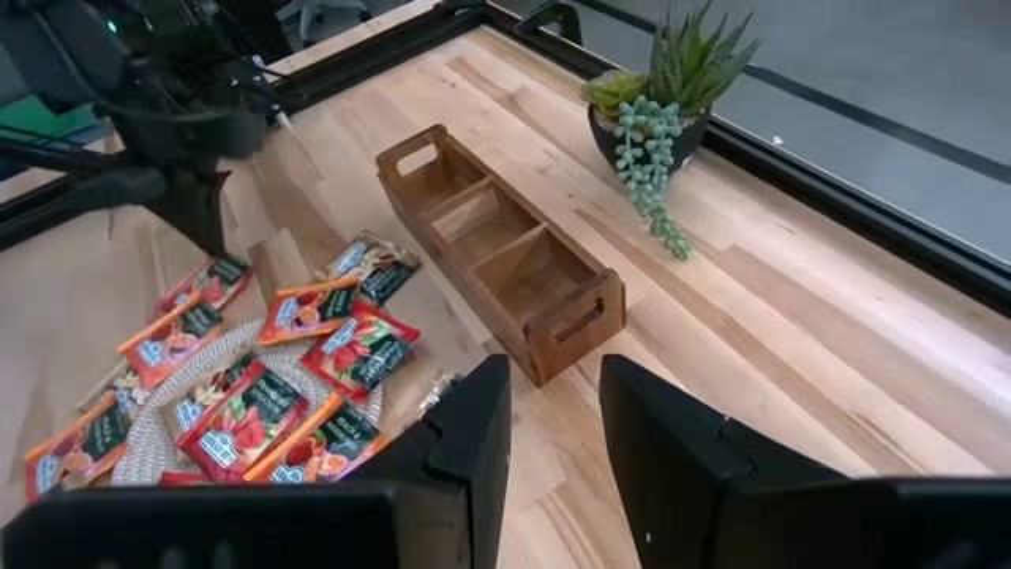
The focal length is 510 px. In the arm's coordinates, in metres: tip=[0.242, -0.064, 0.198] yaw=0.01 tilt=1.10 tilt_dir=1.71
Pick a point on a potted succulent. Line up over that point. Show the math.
Potted succulent: pixel (651, 108)
Going straight down, the gripper lands: below the picture
Error right in the picture ≈ 0.064 m
Error up in the picture ≈ 0.301 m
Picture right, in the arm's axes = (cos(yaw), sin(yaw)) = (cos(0.01), sin(0.01)) = (1.000, 0.010)
Picture up, in the arm's axes = (-sin(yaw), cos(yaw)) = (-0.010, 1.000)
Move = error right · picture right + error up · picture up = 0.064 · (1.000, 0.010) + 0.301 · (-0.010, 1.000) = (0.061, 0.302) m
Target = tip + move = (0.242, -0.064) + (0.061, 0.302) = (0.303, 0.238) m
Length of the move = √(0.061² + 0.302²) = 0.308 m
Lined up before moving (within 0.02 m)? 0.308 ≥ 0.02, so no
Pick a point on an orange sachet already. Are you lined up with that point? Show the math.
Orange sachet already: pixel (310, 308)
Going straight down, the gripper lands: below the picture
Error right in the picture ≈ -0.225 m
Error up in the picture ≈ 0.200 m
Picture right, in the arm's axes = (cos(yaw), sin(yaw)) = (cos(0.01), sin(0.01)) = (1.000, 0.010)
Picture up, in the arm's axes = (-sin(yaw), cos(yaw)) = (-0.010, 1.000)
Move = error right · picture right + error up · picture up = -0.225 · (1.000, 0.010) + 0.200 · (-0.010, 1.000) = (-0.227, 0.198) m
Target = tip + move = (0.242, -0.064) + (-0.227, 0.198) = (0.015, 0.134) m
Length of the move = √((-0.227)² + 0.198²) = 0.301 m
Lined up (within 0.02 m)? 0.301 ≥ 0.02, so no
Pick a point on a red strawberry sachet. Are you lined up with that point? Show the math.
Red strawberry sachet: pixel (250, 419)
Going straight down, the gripper lands: below the picture
Error right in the picture ≈ -0.243 m
Error up in the picture ≈ 0.104 m
Picture right, in the arm's axes = (cos(yaw), sin(yaw)) = (cos(0.01), sin(0.01)) = (1.000, 0.010)
Picture up, in the arm's axes = (-sin(yaw), cos(yaw)) = (-0.010, 1.000)
Move = error right · picture right + error up · picture up = -0.243 · (1.000, 0.010) + 0.104 · (-0.010, 1.000) = (-0.244, 0.102) m
Target = tip + move = (0.242, -0.064) + (-0.244, 0.102) = (-0.002, 0.038) m
Length of the move = √((-0.244)² + 0.102²) = 0.264 m
Lined up (within 0.02 m)? 0.264 ≥ 0.02, so no
